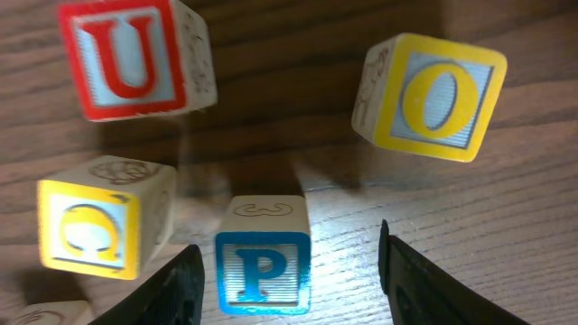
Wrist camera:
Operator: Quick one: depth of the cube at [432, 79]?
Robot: 0.076 m
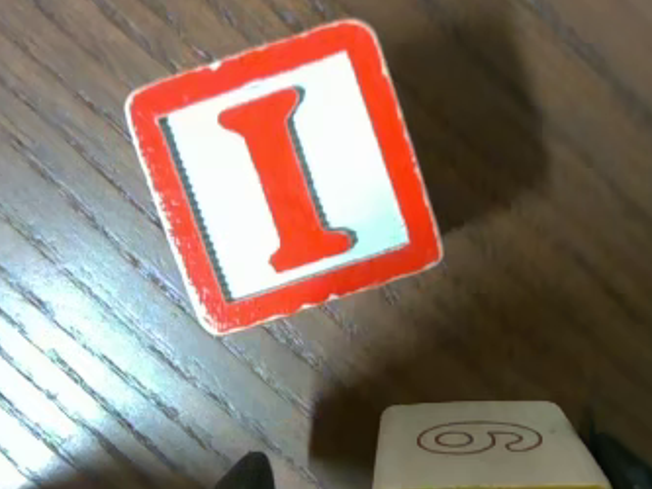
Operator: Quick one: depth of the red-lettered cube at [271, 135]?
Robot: 0.071 m
